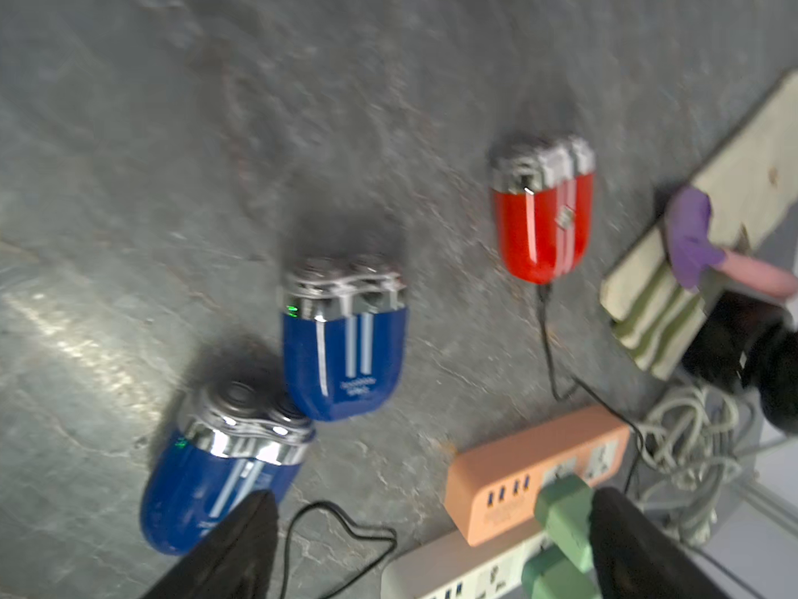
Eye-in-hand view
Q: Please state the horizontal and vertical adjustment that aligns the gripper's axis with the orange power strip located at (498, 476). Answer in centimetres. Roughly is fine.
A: right: 5 centimetres; down: 13 centimetres
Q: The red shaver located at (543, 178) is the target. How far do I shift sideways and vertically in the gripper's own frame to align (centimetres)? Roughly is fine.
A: right: 6 centimetres; up: 5 centimetres
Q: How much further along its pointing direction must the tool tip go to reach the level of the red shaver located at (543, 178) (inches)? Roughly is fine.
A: roughly 5 inches
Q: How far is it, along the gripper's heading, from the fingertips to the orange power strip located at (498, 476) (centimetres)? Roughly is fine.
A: roughly 11 centimetres
